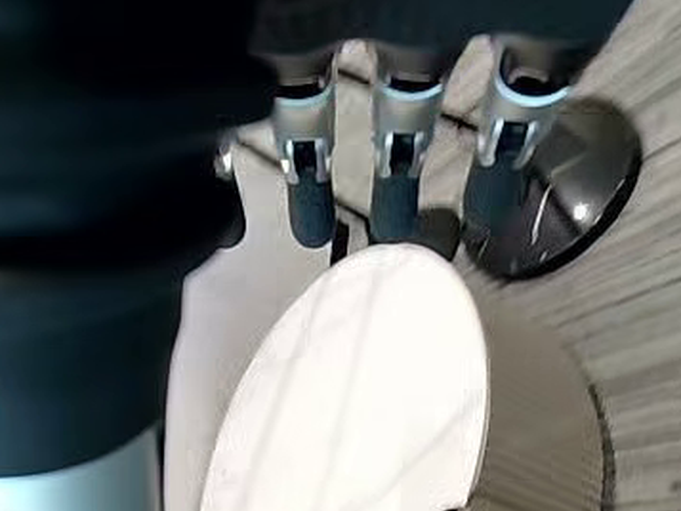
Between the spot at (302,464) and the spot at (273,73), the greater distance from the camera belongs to the spot at (302,464).
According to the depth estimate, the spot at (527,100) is 152 mm from the camera.
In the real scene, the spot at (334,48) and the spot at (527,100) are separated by 76 mm, point to point.
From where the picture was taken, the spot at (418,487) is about 605 mm away.
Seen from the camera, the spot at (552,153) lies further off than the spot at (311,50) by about 973 mm.
